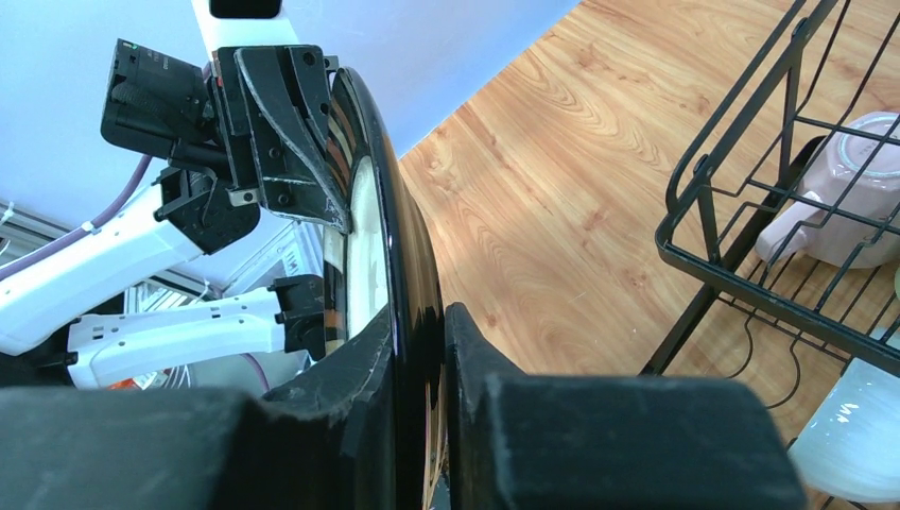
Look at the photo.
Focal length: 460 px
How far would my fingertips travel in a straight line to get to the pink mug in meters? approx. 0.369 meters
